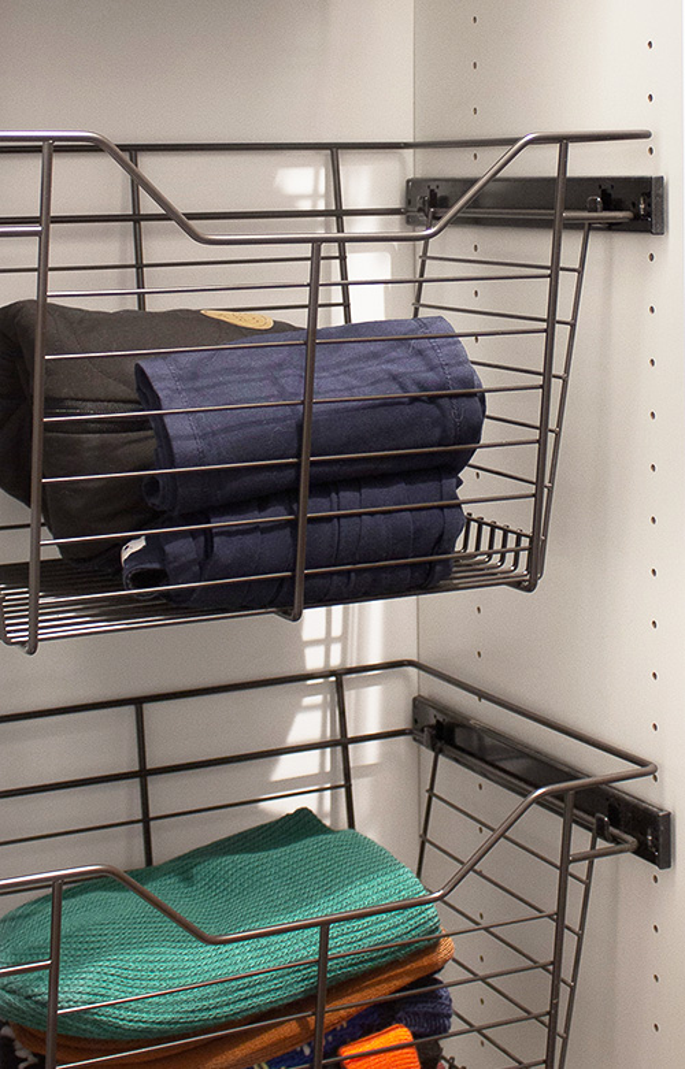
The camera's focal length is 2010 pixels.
what is distance between the metal mounting bracket near x=540, y=203 and the yellow fabric tag near x=243, y=319
A. 0.29 m
B. 0.19 m
C. 0.12 m
-> A. 0.29 m
how long the navy folded clothing near x=333, y=418 is?
A. 0.12 m
B. 0.06 m
C. 0.25 m
-> C. 0.25 m
hey which is further back, the navy folded clothing near x=333, y=418 or the black mounting plate near x=541, y=774
A. the black mounting plate
B. the navy folded clothing
-> A. the black mounting plate
